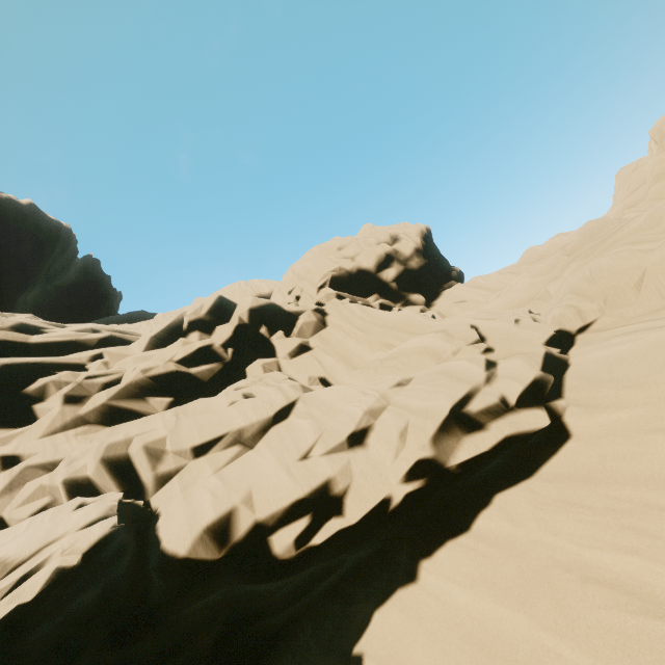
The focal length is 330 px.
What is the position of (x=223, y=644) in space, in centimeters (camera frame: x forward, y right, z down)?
(861, -281, 808)

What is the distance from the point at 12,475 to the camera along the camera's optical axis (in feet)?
32.8

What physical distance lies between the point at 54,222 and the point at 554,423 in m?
59.0

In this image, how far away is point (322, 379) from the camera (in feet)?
43.8

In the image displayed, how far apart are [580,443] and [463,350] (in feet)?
12.8

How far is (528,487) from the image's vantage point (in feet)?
22.7

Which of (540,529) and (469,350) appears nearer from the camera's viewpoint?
(540,529)

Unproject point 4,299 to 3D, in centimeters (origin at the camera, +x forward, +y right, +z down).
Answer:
(3553, -3503, -350)

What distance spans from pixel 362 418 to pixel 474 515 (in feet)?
10.4

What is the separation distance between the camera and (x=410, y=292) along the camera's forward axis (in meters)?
22.0

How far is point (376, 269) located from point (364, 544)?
17115 mm

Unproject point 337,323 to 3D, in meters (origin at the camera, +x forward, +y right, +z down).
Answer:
(15.90, 0.22, -0.42)

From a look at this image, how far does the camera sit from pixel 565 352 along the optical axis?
970 centimetres

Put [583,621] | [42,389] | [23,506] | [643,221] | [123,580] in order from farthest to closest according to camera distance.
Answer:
[42,389]
[643,221]
[23,506]
[123,580]
[583,621]

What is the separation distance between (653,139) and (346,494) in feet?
84.4

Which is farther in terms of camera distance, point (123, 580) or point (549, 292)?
point (549, 292)

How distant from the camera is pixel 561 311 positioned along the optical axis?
10.2 meters

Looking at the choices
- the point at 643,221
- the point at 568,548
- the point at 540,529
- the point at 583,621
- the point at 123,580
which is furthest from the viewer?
the point at 643,221

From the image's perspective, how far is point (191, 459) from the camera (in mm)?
9320

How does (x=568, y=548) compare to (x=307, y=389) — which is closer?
(x=568, y=548)

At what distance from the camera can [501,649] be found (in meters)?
5.14

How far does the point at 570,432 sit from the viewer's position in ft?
24.1

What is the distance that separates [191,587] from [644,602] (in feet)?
25.3
